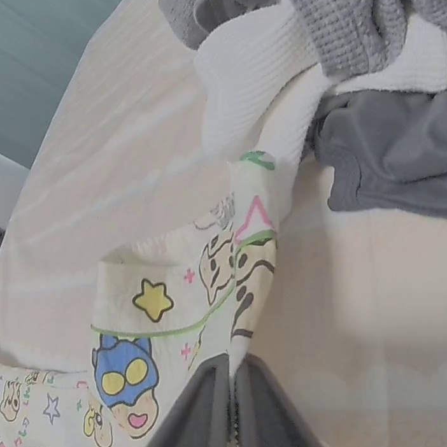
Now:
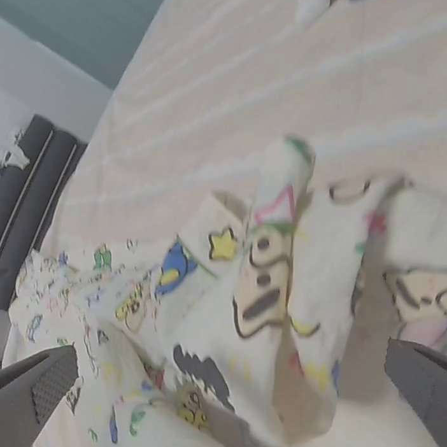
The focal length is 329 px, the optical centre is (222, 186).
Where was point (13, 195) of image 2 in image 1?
out of view
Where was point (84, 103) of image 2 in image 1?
[0, 188]
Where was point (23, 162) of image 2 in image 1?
out of view
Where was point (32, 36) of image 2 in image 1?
out of view
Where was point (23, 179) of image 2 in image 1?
out of view
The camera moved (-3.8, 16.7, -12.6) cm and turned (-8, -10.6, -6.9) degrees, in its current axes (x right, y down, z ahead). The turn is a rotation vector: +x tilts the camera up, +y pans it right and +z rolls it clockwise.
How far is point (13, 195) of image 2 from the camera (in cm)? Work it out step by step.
Same point in image 1: out of view, so can't triangulate
Depth by eye ≈ 180.7 cm
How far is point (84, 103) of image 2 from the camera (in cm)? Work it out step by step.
Same point in image 1: (0, 188)
Lens distortion: too large to triangulate
Depth by eye ≈ 221.0 cm
